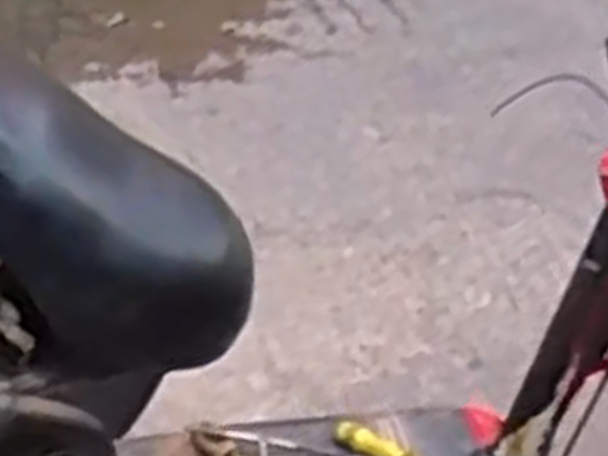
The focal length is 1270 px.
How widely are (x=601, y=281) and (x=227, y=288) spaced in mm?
402

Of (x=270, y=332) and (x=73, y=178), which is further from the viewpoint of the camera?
(x=270, y=332)

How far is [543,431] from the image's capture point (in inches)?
57.48

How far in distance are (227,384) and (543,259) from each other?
69.1 centimetres

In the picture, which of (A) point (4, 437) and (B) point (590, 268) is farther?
(B) point (590, 268)

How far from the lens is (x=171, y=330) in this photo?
1.190m

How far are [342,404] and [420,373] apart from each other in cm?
16.0

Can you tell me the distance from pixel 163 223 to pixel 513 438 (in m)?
0.543

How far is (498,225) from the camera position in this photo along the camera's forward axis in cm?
255.9

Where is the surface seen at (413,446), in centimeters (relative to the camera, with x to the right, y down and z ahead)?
(13.1, 26.3, 154.5)

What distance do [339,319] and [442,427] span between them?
75.2 centimetres

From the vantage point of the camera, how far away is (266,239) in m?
2.488

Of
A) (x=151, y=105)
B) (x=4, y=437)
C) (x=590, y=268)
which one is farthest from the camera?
(x=151, y=105)

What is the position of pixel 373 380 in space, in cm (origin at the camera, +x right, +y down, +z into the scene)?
(11.8, 26.1, 218.1)

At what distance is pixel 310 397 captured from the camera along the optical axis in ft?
7.228

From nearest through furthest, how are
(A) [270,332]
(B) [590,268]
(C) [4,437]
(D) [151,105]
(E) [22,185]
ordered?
(E) [22,185] < (C) [4,437] < (B) [590,268] < (A) [270,332] < (D) [151,105]

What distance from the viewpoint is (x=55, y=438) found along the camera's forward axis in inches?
46.62

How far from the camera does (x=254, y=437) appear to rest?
1.531 meters

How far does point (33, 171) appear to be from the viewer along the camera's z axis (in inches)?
41.02

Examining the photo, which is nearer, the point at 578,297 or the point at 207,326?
the point at 207,326

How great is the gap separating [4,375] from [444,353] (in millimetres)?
1251

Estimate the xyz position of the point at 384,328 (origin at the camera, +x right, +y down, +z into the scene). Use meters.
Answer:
(0.146, 0.184, 2.338)

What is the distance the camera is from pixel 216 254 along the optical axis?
118.9cm
